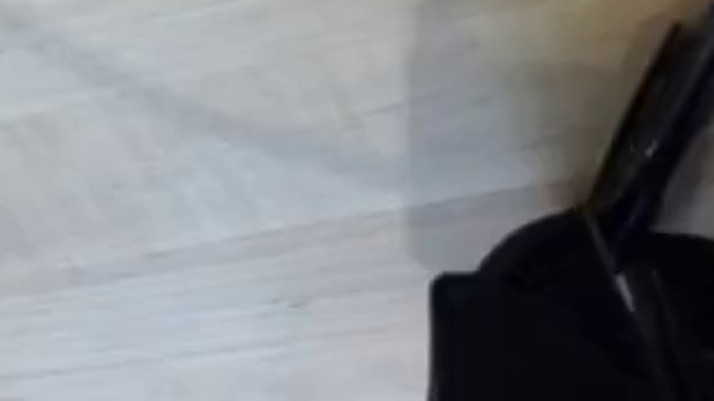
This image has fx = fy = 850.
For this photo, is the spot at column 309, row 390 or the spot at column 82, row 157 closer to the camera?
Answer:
spot at column 82, row 157
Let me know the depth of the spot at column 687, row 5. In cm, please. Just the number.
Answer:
17
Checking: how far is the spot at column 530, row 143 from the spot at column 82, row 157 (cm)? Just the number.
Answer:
11
